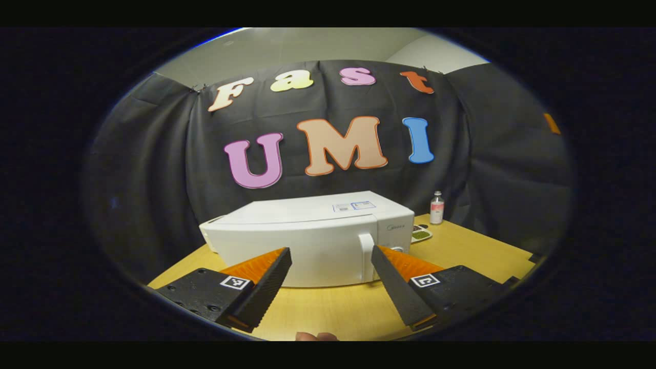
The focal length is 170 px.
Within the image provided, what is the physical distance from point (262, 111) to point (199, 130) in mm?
379

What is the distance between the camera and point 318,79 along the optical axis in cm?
61.7

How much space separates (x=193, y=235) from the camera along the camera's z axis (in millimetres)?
628

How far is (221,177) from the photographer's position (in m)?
0.66

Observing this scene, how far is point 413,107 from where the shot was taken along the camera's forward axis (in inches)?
24.97

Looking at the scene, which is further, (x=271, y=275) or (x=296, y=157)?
(x=296, y=157)

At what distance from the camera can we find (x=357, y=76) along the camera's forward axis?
0.63 m

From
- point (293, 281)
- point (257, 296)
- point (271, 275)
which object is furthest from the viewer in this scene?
point (293, 281)

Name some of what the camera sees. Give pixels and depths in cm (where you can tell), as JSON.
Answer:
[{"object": "bottle", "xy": [436, 207], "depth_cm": 58.8}, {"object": "wooden table", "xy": [333, 312]}, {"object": "white microwave", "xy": [312, 241], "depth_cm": 26.2}]

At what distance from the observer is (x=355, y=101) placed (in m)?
0.65

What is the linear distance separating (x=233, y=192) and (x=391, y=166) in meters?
0.74

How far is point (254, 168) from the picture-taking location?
0.66 m

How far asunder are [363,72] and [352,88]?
6.39 inches

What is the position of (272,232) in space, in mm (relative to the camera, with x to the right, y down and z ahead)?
(-95, 85, 256)

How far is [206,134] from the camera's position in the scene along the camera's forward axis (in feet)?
2.01

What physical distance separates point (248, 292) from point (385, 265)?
0.10 metres

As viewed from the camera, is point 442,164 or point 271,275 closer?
point 271,275

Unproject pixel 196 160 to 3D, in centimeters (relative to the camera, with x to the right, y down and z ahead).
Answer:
(-67.2, -16.1, 62.2)
